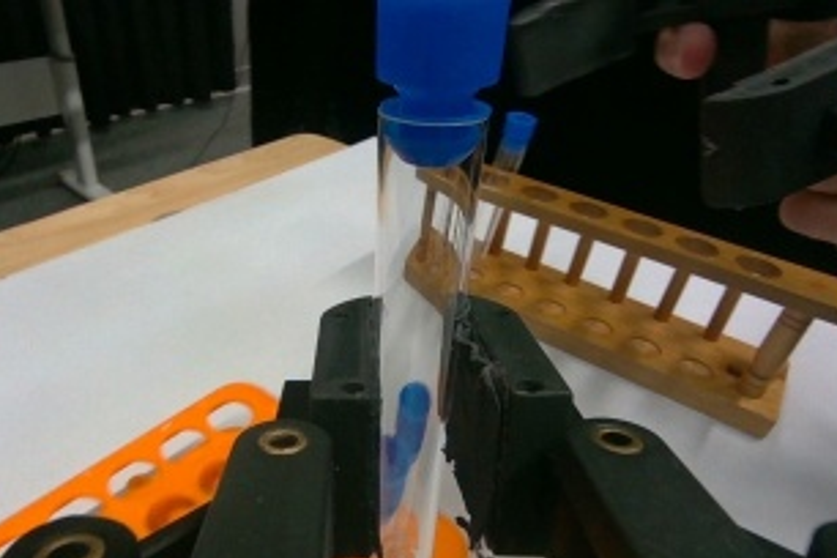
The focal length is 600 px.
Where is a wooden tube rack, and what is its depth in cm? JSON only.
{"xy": [715, 373], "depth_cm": 34.4}
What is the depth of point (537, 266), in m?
0.419
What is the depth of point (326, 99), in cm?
135.9
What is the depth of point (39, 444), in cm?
28.3
